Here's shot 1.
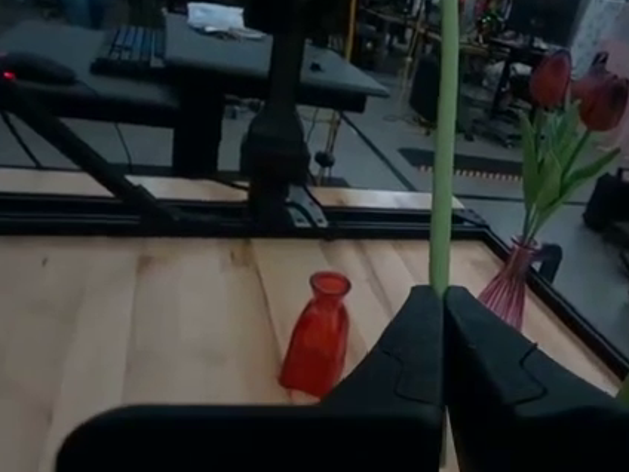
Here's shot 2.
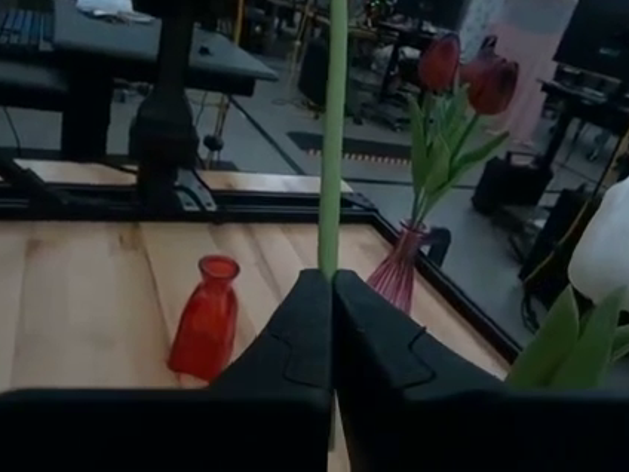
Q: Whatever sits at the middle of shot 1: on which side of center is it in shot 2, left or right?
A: Left
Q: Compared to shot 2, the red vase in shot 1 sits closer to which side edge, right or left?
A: Right
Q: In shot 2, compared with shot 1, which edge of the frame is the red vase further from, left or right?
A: Right
